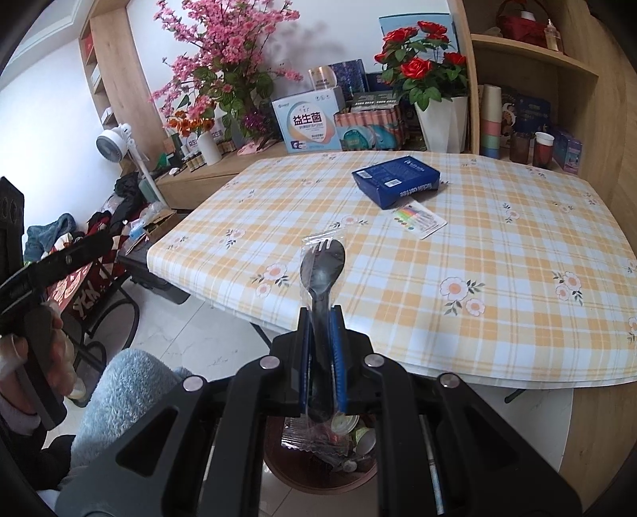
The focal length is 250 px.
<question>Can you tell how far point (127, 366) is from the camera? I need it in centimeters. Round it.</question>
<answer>29cm</answer>
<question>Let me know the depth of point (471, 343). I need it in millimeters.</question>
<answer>225mm</answer>
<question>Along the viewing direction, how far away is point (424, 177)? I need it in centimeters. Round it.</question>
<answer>43cm</answer>
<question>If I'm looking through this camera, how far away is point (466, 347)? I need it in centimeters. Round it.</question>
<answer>22cm</answer>
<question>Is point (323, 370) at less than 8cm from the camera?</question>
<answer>No</answer>
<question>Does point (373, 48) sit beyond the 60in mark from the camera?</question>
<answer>No</answer>
